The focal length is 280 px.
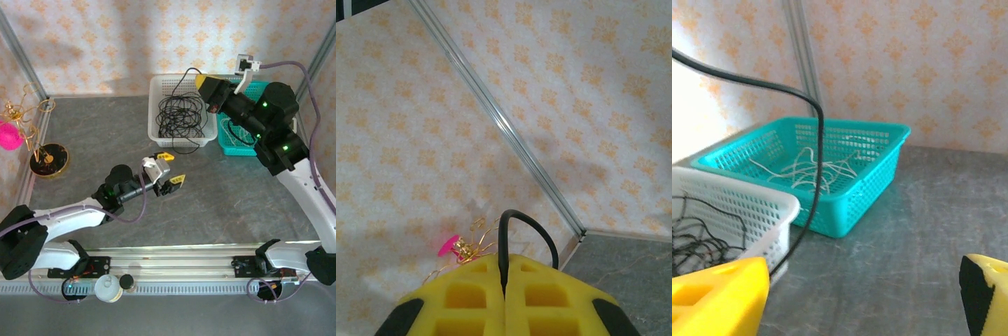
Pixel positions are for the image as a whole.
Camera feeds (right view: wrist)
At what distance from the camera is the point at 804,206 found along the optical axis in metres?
0.406

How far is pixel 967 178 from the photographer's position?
51.2cm

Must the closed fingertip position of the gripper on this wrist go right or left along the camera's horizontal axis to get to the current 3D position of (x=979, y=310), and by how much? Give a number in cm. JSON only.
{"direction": "right", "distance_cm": 3.3}

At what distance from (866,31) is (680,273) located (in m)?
0.622

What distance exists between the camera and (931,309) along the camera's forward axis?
0.990ft

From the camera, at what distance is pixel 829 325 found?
31.0 cm

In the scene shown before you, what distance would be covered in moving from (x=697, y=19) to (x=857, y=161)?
42.4cm

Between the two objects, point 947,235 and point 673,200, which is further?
point 673,200

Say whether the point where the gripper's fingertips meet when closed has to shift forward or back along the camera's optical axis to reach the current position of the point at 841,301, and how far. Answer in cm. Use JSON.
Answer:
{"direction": "forward", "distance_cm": 24.0}

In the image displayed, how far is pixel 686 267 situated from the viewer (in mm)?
422

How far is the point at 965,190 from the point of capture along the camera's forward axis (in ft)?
1.568

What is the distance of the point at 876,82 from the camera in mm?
712

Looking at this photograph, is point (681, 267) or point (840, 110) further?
point (840, 110)

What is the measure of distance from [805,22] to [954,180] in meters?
0.560

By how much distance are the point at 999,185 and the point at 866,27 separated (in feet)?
1.542

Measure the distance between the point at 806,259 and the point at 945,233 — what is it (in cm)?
20.9

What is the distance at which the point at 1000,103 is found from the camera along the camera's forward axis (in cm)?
57.3

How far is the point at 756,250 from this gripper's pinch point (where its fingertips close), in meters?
0.219

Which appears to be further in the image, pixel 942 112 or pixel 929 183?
pixel 942 112

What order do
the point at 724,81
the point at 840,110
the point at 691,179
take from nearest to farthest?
the point at 691,179 < the point at 724,81 < the point at 840,110

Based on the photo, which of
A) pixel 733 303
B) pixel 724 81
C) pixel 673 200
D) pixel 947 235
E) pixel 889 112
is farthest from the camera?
pixel 889 112

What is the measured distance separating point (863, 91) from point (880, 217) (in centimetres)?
41.2

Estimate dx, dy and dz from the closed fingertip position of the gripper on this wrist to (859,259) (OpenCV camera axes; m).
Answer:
(0.020, 0.095, 0.292)

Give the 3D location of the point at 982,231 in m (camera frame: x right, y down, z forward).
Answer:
(0.208, 0.094, 0.387)

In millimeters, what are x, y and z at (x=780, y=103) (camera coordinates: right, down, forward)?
(-160, -176, 761)

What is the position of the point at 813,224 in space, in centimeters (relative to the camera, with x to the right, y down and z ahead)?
(-4.0, 8.6, 42.5)

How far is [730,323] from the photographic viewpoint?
0.075 metres
